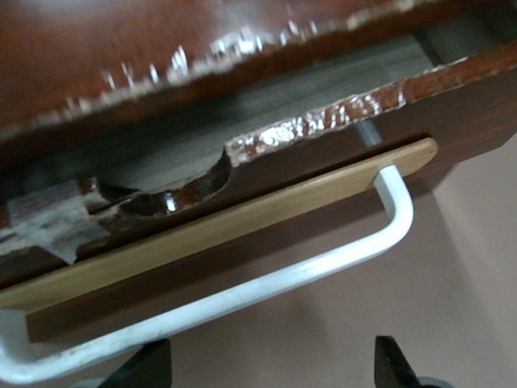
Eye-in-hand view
fingertips to the white handle (meters): 0.10
